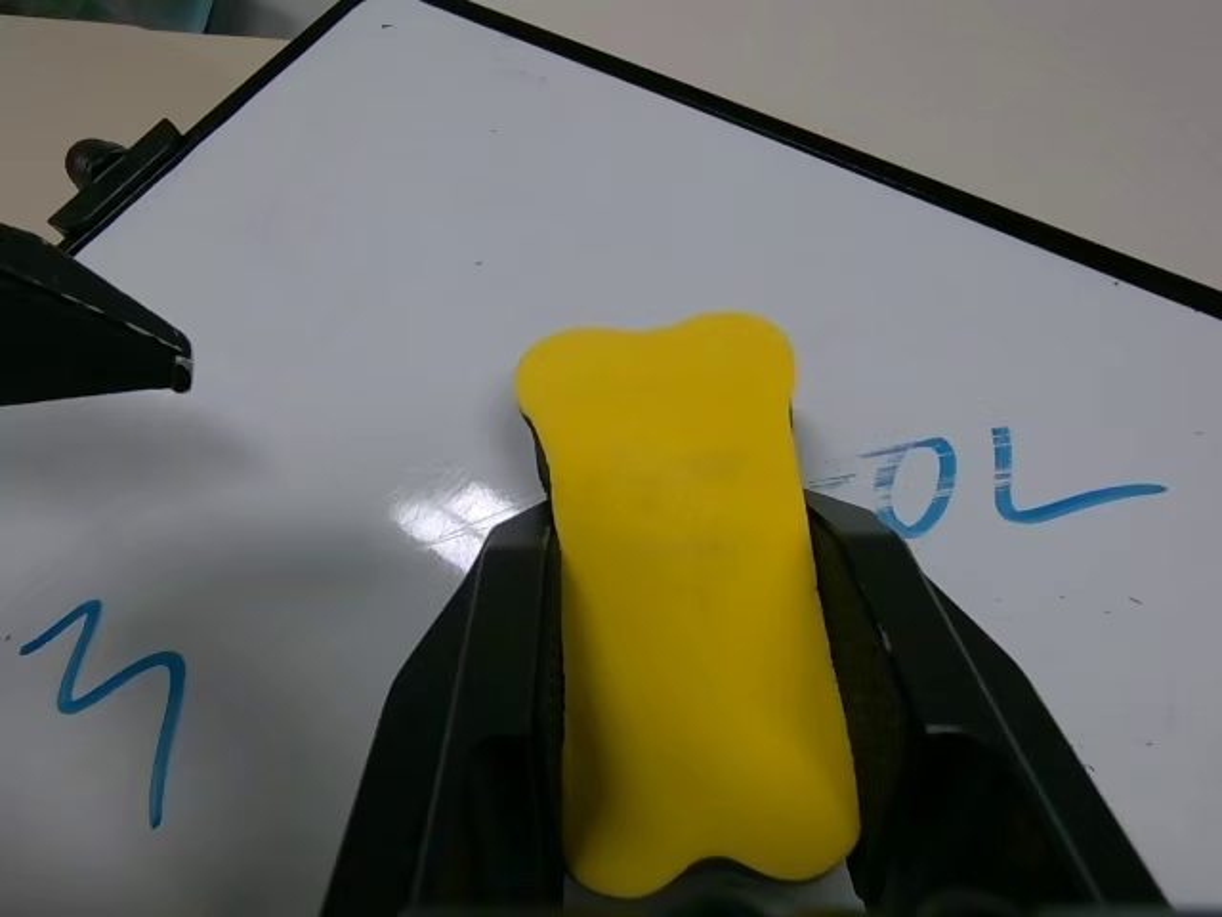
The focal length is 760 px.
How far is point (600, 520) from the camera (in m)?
0.091
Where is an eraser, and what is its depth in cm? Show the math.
Pixel: (688, 610)
Edge pixels: (657, 330), (715, 856)
Size in the image = sqrt((715 - 657)^2 + (856 - 330)^2) = 529 px
Actual size: about 6.4 cm
Distance from the camera = focal length * actual size / size in the image = 760 * 6.4 / 529 = 9.2 cm
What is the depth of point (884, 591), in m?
0.075
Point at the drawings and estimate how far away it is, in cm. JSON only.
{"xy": [1005, 488], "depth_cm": 11.0}
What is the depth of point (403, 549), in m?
0.118
